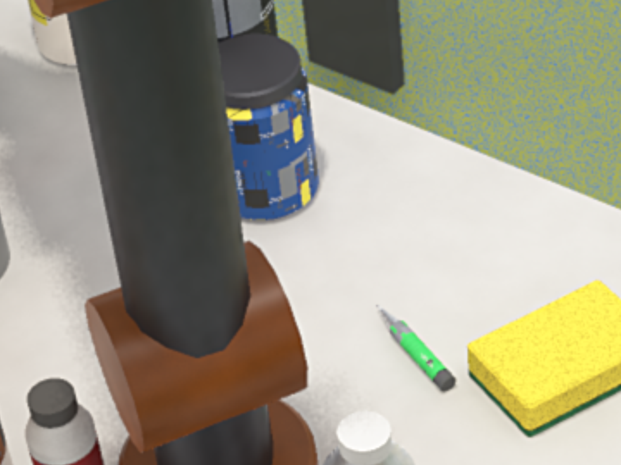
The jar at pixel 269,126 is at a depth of 1.32 meters.
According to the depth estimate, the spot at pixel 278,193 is 1.36 meters from the camera.
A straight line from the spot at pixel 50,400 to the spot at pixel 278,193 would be 0.30 meters long.
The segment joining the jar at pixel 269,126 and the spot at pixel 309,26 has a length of 1.65 meters.
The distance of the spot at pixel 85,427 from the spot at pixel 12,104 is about 0.45 meters.
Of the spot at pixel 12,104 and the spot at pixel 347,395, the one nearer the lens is the spot at pixel 347,395.
